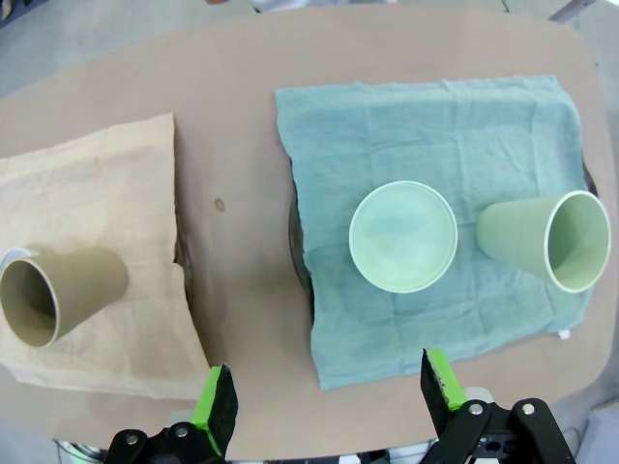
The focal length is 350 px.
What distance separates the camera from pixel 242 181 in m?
0.391

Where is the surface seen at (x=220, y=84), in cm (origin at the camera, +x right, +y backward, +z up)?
(-9.9, -37.8, 18.2)

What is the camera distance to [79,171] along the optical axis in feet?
1.135

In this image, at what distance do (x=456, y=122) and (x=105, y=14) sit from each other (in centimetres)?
137.0

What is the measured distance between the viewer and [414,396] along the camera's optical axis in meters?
0.430

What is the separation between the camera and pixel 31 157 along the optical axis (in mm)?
335

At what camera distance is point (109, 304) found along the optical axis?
1.195 ft

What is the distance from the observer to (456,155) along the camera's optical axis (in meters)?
0.356

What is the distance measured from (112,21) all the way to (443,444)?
150.3 cm

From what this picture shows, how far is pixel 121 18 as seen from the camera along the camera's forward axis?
1.014 m

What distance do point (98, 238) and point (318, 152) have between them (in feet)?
0.880

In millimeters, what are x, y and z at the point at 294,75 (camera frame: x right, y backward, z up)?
(-12, -387, 194)

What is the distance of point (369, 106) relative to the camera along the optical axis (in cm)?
36.8

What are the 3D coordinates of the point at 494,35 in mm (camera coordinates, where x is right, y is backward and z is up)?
(261, -374, 280)

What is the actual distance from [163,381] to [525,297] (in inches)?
17.68

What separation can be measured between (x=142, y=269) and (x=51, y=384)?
0.801 ft

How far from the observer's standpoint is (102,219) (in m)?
0.353

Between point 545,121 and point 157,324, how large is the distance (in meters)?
0.521
